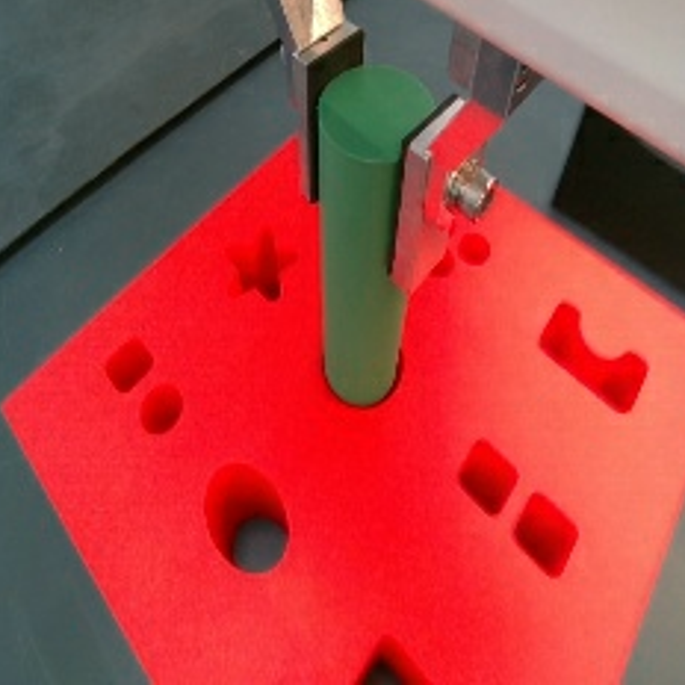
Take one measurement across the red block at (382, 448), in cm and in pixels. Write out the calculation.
True size ≈ 26.3 cm
Endpoints: (38, 372), (678, 514)
Size in the image = √((678 − 38)² + (514 − 372)²) = 656 px
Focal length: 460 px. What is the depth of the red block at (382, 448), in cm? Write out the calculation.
Distance = focal length × true size / size in the image = 460 × 26.3 / 656 = 18.4 cm
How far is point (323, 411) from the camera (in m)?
0.192
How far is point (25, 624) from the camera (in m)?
0.203
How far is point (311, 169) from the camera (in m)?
0.144
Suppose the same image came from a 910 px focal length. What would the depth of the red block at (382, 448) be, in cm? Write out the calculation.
Distance = focal length × true size / size in the image = 910 × 26.3 / 656 = 36.5 cm
